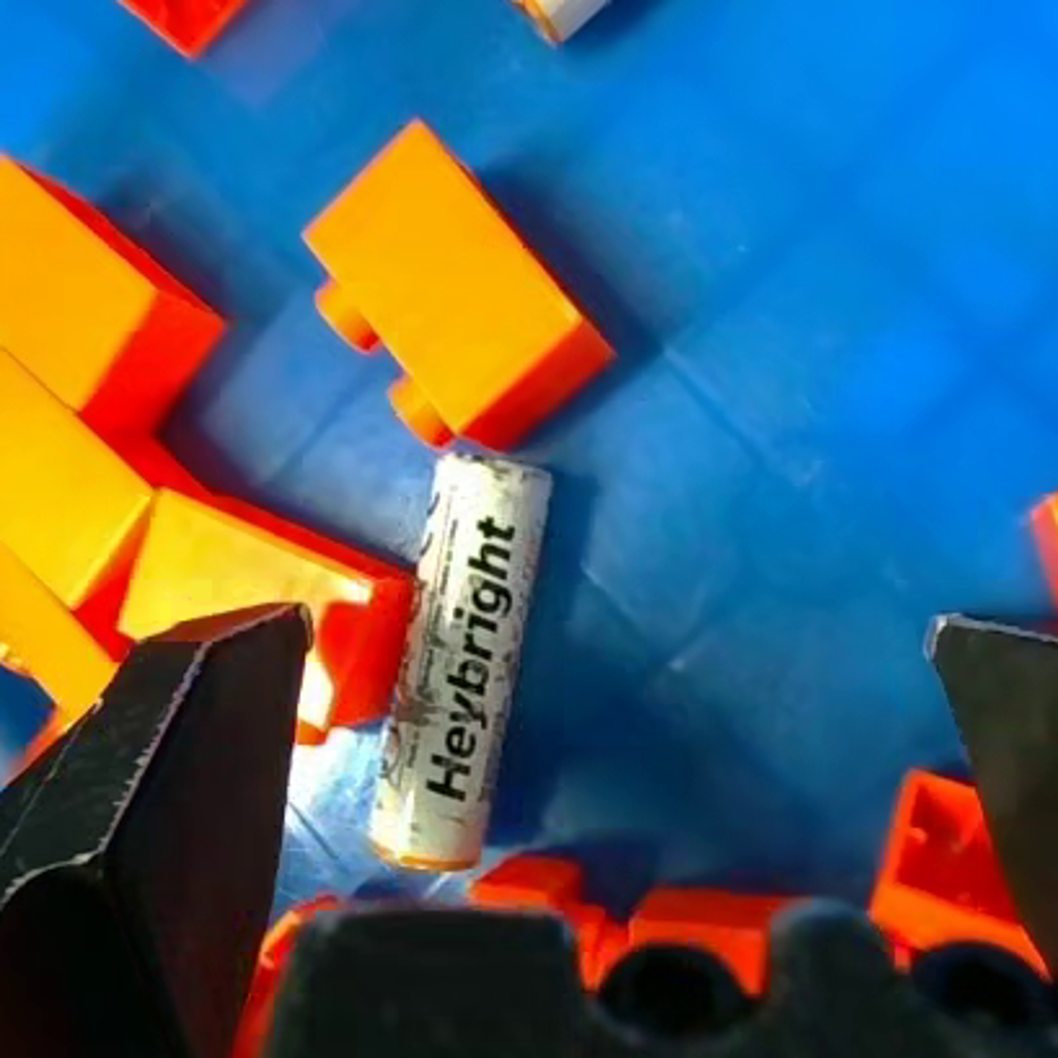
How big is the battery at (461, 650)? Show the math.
Actual size ≈ 4.6 cm
Edge pixels: (420, 868), (498, 456)
Size in the image = √((498 - 420)² + (868 - 456)²) = 419 px
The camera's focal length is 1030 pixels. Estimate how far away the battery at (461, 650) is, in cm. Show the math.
Depth = focal length · actual size / size in the image = 1030 · 4.6 / 419 = 11.3 cm
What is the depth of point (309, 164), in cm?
12.7
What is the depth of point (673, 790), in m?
0.115
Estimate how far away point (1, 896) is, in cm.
5.9
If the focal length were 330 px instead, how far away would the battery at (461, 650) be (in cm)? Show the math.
Depth = focal length · actual size / size in the image = 330 · 4.6 / 419 = 3.6 cm
